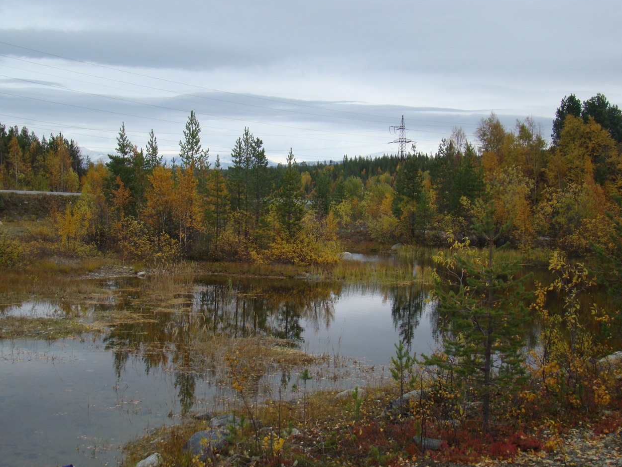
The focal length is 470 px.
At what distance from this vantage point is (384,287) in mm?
31315

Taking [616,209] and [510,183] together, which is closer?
[616,209]

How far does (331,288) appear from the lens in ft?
100

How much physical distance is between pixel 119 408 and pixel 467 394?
310 inches

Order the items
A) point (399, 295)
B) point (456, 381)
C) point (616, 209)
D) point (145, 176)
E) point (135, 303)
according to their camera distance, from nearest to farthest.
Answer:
point (456, 381) < point (135, 303) < point (399, 295) < point (616, 209) < point (145, 176)

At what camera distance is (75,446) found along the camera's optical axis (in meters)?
9.10

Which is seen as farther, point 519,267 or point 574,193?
point 574,193

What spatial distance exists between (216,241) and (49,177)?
4888 cm

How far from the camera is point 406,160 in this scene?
219ft

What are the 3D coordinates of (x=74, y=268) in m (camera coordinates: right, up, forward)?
(-15.11, -2.26, 30.06)

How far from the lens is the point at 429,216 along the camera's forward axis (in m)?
57.0

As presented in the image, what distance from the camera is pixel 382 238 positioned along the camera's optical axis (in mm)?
63237

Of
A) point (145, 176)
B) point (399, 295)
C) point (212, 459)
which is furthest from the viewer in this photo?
point (145, 176)

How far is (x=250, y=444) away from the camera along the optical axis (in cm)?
803

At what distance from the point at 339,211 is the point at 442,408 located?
64.0 m

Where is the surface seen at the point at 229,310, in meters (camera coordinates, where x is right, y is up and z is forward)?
(-3.92, -3.68, 22.58)

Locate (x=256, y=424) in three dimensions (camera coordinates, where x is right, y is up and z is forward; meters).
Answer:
(-1.07, -3.76, 9.30)

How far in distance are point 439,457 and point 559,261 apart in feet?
20.0

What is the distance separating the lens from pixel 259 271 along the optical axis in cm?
3525

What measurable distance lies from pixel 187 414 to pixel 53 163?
2857 inches

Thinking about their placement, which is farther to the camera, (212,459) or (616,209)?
(616,209)

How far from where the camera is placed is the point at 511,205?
4872cm

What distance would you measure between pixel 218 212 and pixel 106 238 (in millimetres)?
10124
